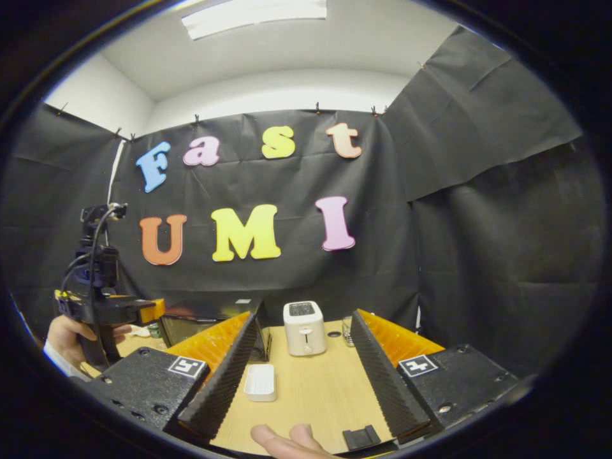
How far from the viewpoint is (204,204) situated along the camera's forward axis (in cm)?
100.1

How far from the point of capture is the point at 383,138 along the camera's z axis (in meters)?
1.128

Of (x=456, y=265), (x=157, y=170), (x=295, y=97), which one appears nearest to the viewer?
(x=456, y=265)

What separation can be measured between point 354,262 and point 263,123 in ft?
3.532

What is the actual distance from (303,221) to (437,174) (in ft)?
2.354

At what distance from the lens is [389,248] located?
1.020 meters

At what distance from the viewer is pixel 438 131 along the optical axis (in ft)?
2.260

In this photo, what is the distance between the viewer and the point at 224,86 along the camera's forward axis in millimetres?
1377

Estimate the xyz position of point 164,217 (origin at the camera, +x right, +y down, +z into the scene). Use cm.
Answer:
(-79.5, -8.5, 95.3)

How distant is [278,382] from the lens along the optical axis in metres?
0.397

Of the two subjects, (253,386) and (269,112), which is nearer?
(253,386)

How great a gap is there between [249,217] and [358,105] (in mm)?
1213

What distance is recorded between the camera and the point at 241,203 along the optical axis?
1.035 m

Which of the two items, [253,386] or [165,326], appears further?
[165,326]

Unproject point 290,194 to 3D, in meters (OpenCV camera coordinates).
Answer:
(-0.081, -0.211, 1.057)

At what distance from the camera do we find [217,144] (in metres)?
1.037

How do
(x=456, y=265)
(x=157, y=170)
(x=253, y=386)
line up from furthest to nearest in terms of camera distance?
(x=157, y=170) → (x=456, y=265) → (x=253, y=386)

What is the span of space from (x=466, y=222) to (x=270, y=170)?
100.0cm

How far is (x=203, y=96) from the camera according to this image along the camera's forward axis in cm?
134.4

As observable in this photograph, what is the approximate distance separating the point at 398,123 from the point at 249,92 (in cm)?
126.3

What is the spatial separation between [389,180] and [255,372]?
1189 millimetres

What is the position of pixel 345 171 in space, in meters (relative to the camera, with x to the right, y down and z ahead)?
(0.220, -0.364, 1.084)
